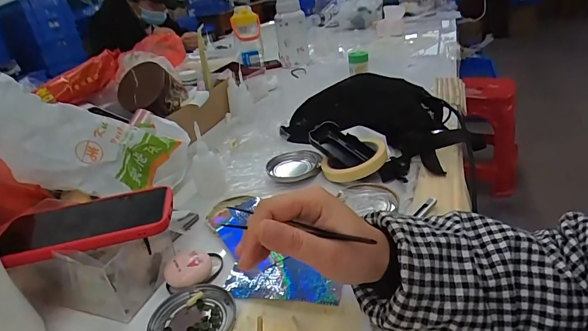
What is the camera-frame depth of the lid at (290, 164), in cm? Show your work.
Edge pixels: (265, 170), (322, 159)
True span parallel to the image plane ~ 9.1 cm
Apparent span = sqrt((322 - 265)**2 + (170 - 159)**2) = 58 px
Focal length ~ 370 px
Distance = focal length * true span / apparent span = 370 * 9.1 / 58 = 58.1 cm
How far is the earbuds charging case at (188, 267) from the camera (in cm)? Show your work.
Edge pixels: (163, 270), (211, 270)
True span parallel to the image plane ~ 5.1 cm
Apparent span = 211 - 163 = 48 px
Distance = focal length * true span / apparent span = 370 * 5.1 / 48 = 39.3 cm
